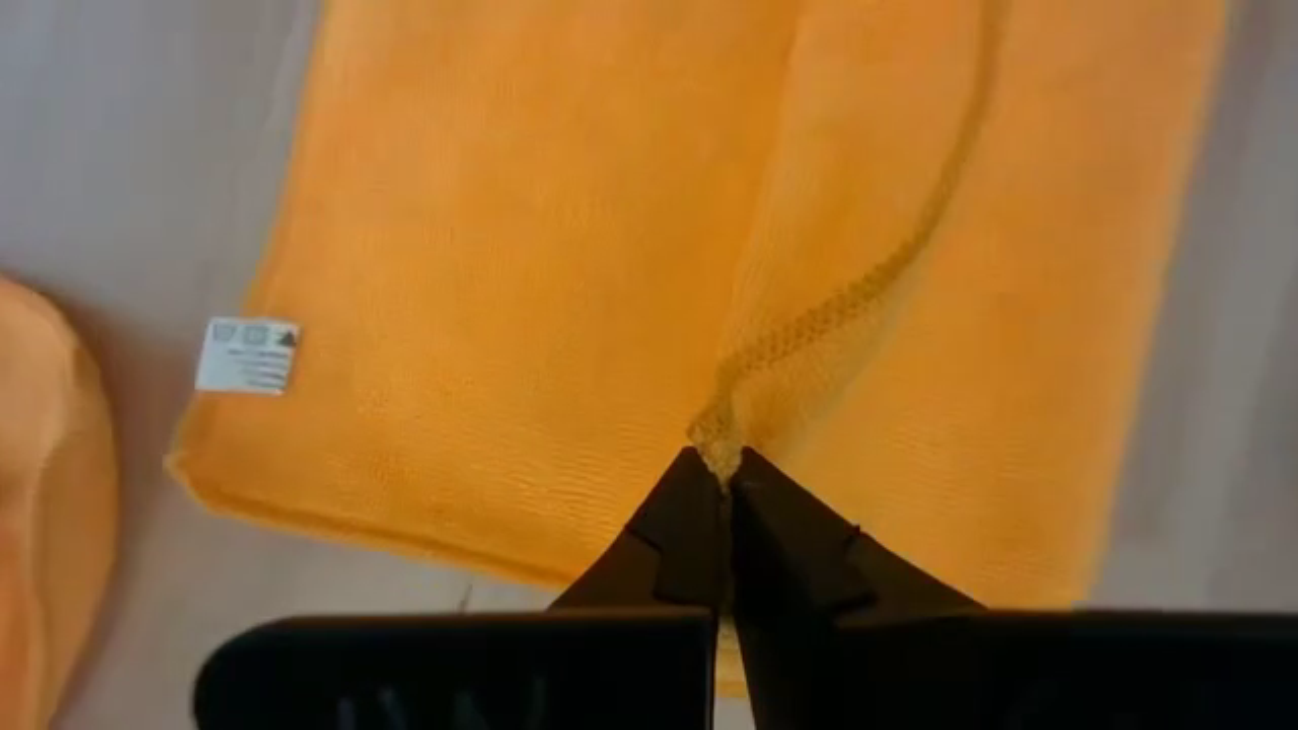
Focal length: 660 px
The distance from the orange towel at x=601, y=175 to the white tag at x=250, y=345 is 10.8 cm.
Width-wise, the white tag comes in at 2.6 cm.
